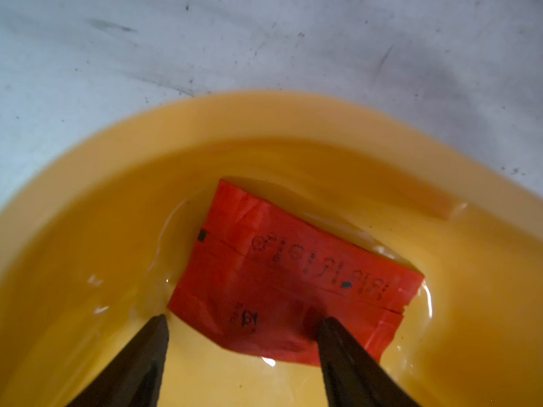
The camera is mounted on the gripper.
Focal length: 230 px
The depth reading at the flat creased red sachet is 8.7 cm.
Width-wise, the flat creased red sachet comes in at 5.2 cm.
